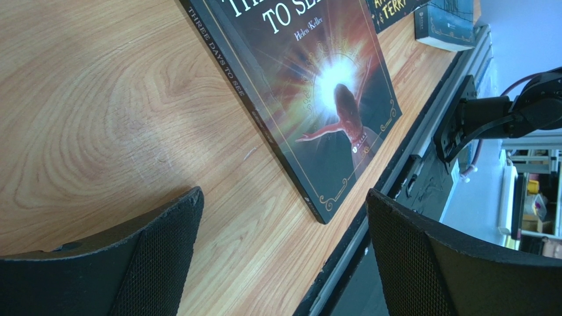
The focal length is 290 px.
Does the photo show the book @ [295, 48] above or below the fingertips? Above.
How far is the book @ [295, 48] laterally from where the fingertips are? 0.3 in right.
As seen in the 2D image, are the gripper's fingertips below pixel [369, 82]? Yes.
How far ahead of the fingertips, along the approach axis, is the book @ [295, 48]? Around 3.7 in.
